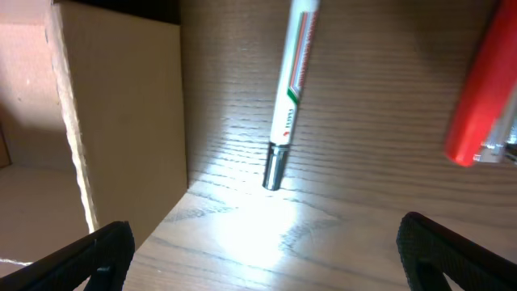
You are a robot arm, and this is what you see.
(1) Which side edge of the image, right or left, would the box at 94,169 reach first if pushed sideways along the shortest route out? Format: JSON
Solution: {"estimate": "left"}
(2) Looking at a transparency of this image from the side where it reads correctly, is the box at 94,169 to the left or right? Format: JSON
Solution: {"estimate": "left"}
